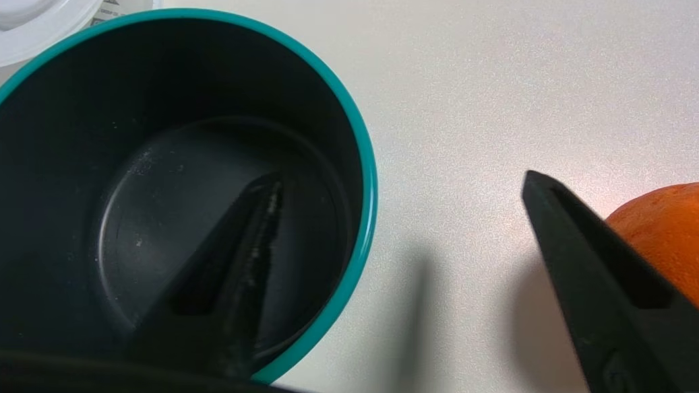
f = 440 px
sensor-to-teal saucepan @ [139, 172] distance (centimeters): 17.8
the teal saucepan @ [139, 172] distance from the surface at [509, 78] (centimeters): 16.2
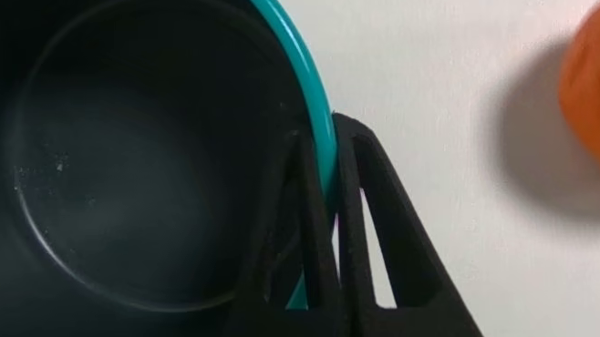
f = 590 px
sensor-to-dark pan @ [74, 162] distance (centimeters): 17.8
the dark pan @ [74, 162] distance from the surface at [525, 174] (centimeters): 16.1
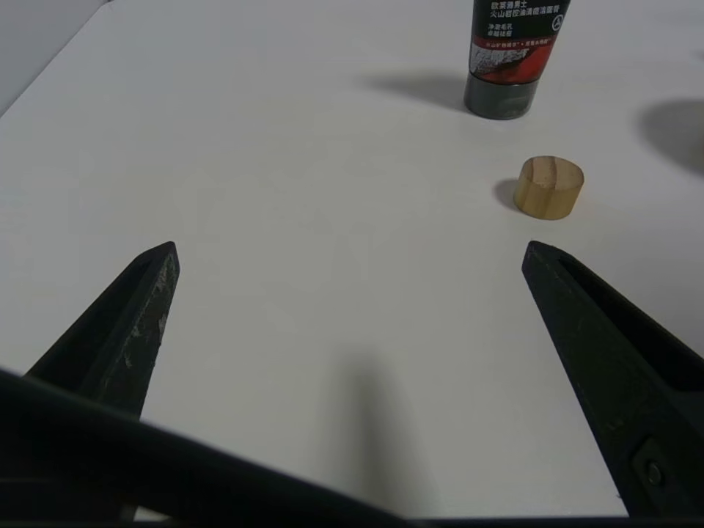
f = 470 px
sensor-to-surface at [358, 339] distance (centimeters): 21.2
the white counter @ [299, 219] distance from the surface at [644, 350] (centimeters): 19.9
